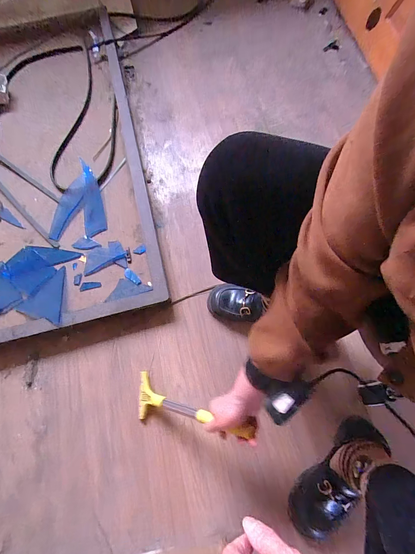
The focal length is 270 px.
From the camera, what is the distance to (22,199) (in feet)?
2.40

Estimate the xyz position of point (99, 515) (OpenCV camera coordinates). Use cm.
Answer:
(-20.3, 44.9, 50.0)

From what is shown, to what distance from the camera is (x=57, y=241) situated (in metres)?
0.71

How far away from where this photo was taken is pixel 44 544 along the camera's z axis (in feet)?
1.63

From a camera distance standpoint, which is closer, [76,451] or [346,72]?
[76,451]

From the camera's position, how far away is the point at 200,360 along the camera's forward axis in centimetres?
59.3

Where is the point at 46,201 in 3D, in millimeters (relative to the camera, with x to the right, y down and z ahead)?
(-445, -207, 735)

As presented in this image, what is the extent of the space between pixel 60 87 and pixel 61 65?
5.8 cm

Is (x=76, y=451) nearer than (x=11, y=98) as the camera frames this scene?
Yes

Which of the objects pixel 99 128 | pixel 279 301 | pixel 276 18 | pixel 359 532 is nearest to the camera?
pixel 279 301

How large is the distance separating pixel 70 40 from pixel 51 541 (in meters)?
1.27

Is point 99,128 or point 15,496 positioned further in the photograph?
point 99,128

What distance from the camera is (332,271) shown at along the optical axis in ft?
0.92

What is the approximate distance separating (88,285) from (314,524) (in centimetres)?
68.6

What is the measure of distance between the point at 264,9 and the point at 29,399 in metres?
1.29

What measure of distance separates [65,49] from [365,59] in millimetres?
924

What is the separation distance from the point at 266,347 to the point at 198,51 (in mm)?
1049

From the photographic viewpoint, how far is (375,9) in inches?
30.46

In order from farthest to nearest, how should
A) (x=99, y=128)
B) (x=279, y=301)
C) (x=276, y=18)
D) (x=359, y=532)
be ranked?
(x=276, y=18)
(x=99, y=128)
(x=359, y=532)
(x=279, y=301)

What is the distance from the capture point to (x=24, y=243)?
0.71 meters

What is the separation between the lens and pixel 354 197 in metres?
0.23

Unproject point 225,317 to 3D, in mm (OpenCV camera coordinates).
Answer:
(42, 93, 617)

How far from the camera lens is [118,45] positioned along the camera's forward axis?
0.84 meters
